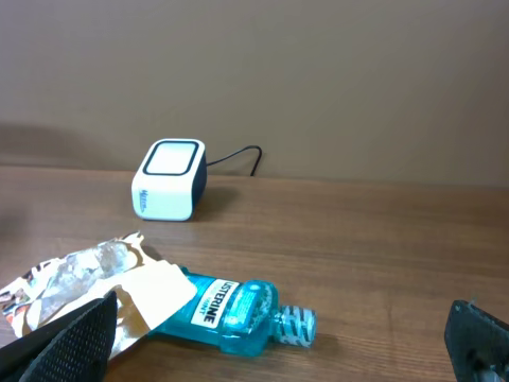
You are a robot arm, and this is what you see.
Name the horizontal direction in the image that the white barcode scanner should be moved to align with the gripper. right
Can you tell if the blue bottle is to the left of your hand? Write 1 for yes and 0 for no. 1
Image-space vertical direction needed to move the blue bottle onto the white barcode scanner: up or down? up
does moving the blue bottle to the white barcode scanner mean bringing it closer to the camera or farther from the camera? farther
